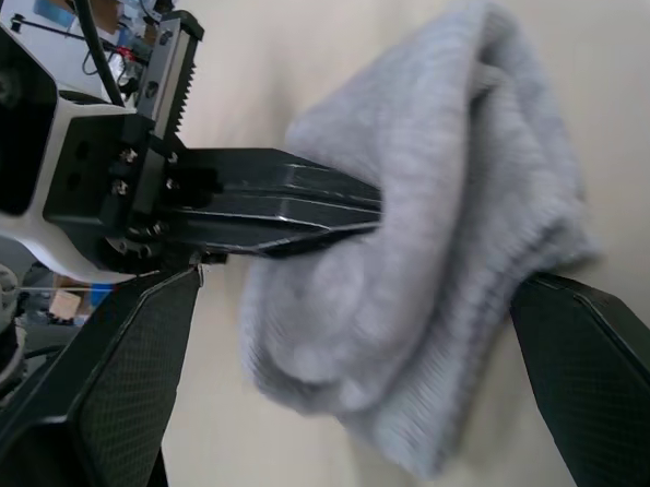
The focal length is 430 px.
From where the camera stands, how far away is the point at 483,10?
88 mm

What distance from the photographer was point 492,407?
0.092 m

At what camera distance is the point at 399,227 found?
0.086 metres

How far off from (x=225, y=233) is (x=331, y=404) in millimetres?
57

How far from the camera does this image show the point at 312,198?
116 mm

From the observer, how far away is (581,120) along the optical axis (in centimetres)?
8.8

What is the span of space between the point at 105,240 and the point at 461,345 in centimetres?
10.8

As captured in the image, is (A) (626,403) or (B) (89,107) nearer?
(A) (626,403)

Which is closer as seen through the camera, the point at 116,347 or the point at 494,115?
the point at 116,347

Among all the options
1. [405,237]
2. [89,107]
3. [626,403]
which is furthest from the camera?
[89,107]

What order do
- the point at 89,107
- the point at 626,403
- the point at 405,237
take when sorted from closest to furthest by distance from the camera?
the point at 626,403 < the point at 405,237 < the point at 89,107

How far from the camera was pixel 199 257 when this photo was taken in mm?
149

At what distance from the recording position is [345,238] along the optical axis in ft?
0.367

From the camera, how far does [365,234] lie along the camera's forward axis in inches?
4.20

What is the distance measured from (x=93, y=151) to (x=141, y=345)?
7.7 cm

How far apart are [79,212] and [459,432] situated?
0.115m

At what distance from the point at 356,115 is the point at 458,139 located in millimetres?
42

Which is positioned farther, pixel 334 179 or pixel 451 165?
pixel 334 179

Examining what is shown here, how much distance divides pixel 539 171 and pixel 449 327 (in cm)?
3.8

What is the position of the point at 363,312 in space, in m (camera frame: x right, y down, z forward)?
(0.008, 0.015, 0.094)

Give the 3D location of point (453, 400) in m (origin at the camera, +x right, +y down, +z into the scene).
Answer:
(0.029, 0.035, 0.095)

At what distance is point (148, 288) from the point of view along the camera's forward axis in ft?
0.255

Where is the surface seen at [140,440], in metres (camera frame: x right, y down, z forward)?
(-0.030, 0.032, 0.069)
